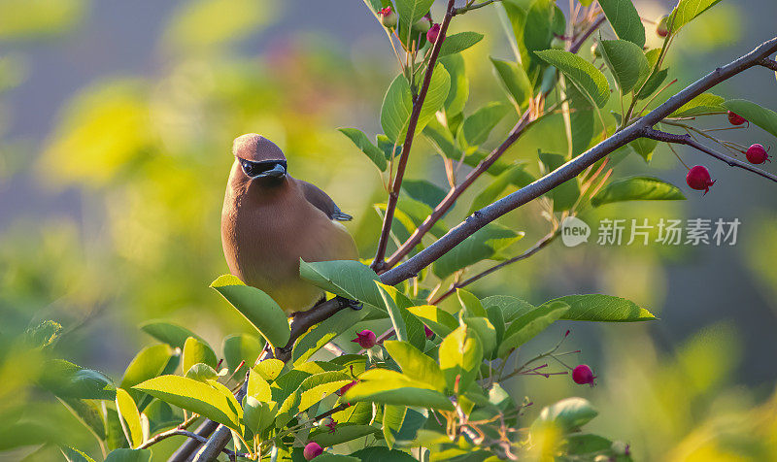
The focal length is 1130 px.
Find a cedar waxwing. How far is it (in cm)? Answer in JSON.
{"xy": [278, 224], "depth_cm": 58.3}
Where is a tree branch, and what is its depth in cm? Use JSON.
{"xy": [479, 169], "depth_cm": 59.5}
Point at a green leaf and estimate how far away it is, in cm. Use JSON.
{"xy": [196, 398], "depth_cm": 47.1}
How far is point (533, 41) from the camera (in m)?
0.590
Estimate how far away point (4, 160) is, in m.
0.516
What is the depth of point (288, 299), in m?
0.584
